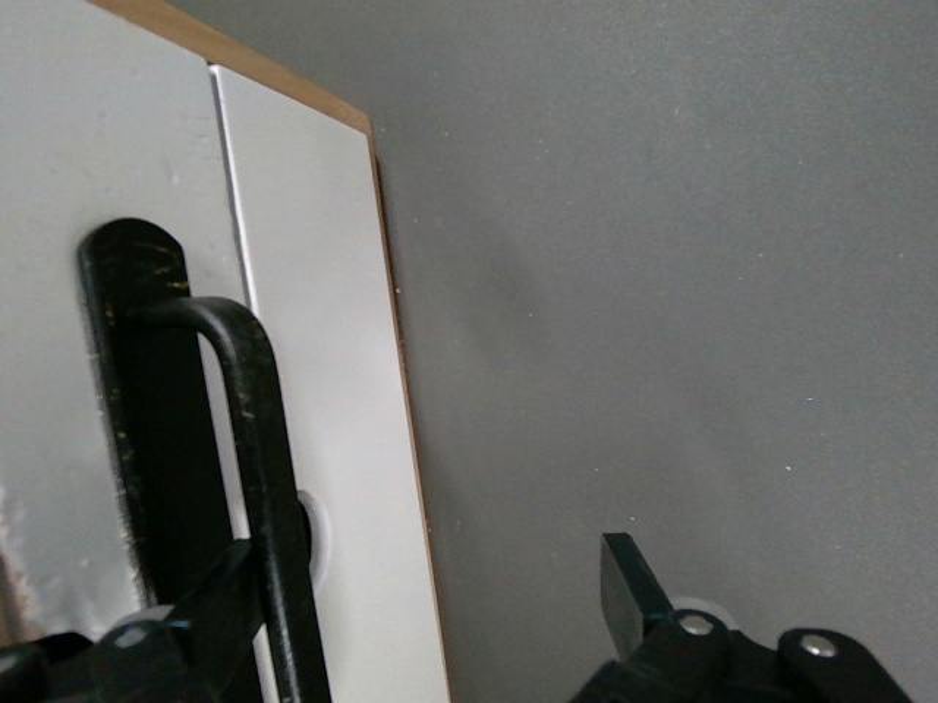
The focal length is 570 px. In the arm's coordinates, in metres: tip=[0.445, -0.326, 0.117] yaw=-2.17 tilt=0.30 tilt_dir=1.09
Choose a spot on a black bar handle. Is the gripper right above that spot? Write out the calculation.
Black bar handle: pixel (252, 438)
Spot straight below the gripper: (528, 450)
Offset right in the picture: about -0.035 m
Offset up in the picture: about 0.045 m
Picture right, in the arm's axes = (cos(yaw), sin(yaw)) = (cos(-2.17), sin(-2.17)) = (-0.564, -0.826)
Picture up, in the arm's axes = (-sin(yaw), cos(yaw)) = (0.826, -0.564)
Move = offset right * picture right + offset up * picture up = -0.035 * (-0.564, -0.826) + 0.045 * (0.826, -0.564) = (0.057, 0.004) m
Target = tip + move = (0.445, -0.326) + (0.057, 0.004) = (0.502, -0.322) m
Distance to move = sqrt(0.057^2 + 0.004^2) = 0.057 m
Lined up (within 0.02 m)? 0.057 >= 0.02, so no
